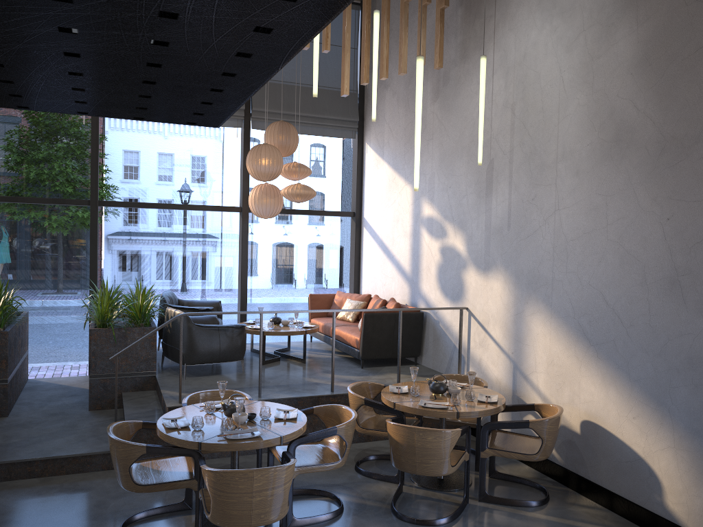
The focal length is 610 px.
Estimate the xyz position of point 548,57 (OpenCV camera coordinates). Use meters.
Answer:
(1.83, -1.90, 5.64)

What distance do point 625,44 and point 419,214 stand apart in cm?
355

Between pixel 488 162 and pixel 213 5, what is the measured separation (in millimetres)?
6248

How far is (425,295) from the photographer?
25.5 ft

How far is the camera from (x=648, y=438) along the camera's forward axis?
457 centimetres

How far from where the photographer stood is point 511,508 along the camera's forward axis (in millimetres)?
4877

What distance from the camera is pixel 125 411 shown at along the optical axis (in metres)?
6.04

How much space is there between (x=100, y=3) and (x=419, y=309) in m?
6.21

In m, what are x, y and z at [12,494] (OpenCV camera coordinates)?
(-2.72, 1.86, 4.89)

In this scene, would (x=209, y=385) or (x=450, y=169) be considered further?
(x=450, y=169)

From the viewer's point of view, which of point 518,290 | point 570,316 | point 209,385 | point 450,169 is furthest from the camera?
point 450,169

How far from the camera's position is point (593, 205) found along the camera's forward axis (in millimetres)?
5106

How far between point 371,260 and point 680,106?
18.1ft

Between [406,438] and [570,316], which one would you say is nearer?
[406,438]

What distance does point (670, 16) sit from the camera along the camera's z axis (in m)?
4.43

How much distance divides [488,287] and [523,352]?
0.85m

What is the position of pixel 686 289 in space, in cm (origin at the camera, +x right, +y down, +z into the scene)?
(236, 18, 428)

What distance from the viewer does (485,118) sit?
6.58 metres

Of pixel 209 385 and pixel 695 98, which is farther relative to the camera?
pixel 209 385

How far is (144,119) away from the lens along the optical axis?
1050 millimetres

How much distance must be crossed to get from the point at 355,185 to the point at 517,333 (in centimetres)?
444

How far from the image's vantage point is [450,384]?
5.61 metres

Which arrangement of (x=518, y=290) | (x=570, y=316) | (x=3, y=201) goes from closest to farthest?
1. (x=570, y=316)
2. (x=518, y=290)
3. (x=3, y=201)
